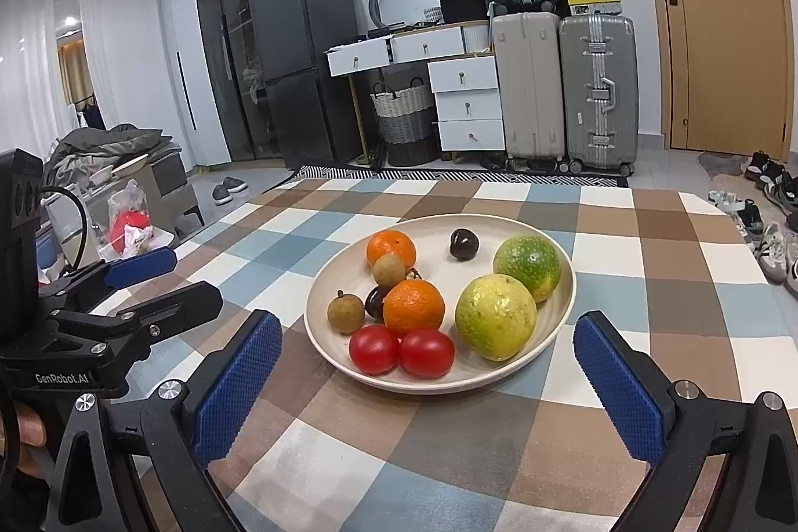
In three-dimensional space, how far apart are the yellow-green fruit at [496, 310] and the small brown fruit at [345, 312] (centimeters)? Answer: Around 11.9 cm.
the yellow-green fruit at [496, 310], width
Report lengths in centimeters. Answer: Around 5.0 cm.
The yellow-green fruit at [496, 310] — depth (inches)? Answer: Around 8.0 in.
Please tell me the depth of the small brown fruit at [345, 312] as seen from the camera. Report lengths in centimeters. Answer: Around 26.0 cm.
